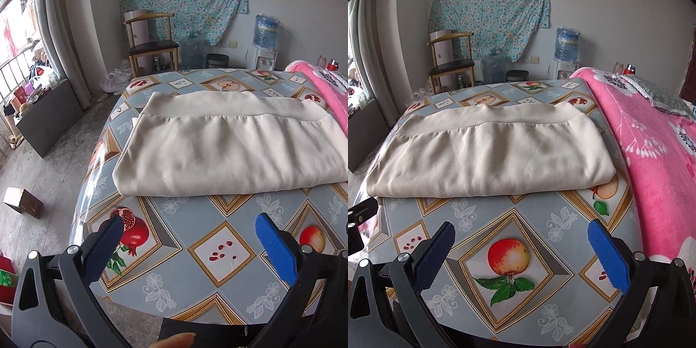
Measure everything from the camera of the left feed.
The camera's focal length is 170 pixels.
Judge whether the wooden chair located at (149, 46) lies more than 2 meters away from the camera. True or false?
False.
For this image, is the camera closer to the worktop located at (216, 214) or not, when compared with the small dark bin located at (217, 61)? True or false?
True.
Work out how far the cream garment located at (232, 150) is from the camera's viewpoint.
The cream garment located at (232, 150) sits 0.253 meters from the camera.
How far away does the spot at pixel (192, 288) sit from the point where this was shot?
The range from the camera to the spot at pixel (192, 288) is 0.171 meters.
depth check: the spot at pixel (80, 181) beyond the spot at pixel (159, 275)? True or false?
True.
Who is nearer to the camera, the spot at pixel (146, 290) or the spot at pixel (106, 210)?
In the depth comparison of the spot at pixel (146, 290) and the spot at pixel (106, 210), the closer one is the spot at pixel (146, 290).
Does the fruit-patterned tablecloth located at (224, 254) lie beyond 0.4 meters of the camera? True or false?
False.
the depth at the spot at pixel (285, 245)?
The range from the camera to the spot at pixel (285, 245) is 0.065 meters.
